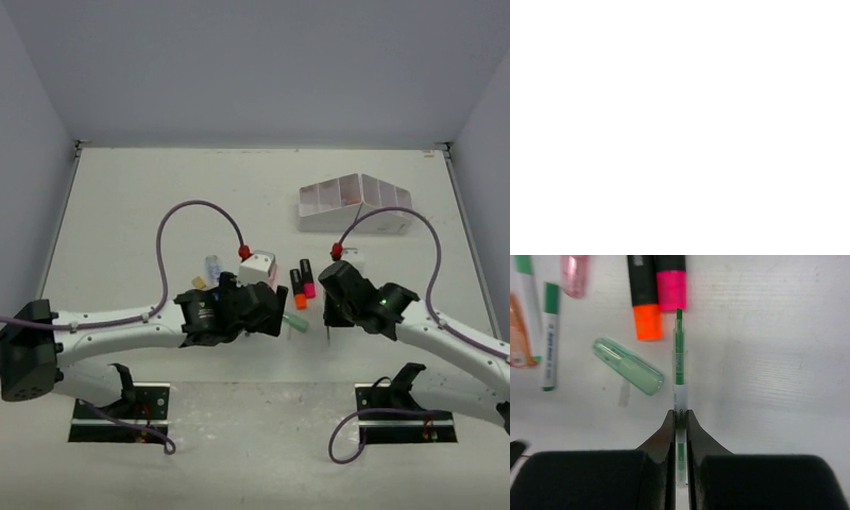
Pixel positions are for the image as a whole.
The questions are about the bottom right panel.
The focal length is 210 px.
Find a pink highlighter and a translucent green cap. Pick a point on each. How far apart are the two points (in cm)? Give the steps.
Pink highlighter: pixel (670, 282), depth ≈ 18.4 cm
Translucent green cap: pixel (629, 366), depth ≈ 21.8 cm
Offset across the image ≈ 8.5 cm
Depth offset = 21.8 − 18.4 = 3.4 cm
Total distance = √(offset across the image² + depth offset²) = √(8.5² + 3.4²) = 9.2 cm
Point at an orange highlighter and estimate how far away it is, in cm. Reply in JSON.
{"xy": [645, 302], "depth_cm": 19.4}
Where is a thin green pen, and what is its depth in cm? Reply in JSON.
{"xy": [679, 361], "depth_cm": 12.6}
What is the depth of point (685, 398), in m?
0.14
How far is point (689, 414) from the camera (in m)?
0.14
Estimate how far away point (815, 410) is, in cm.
20.9
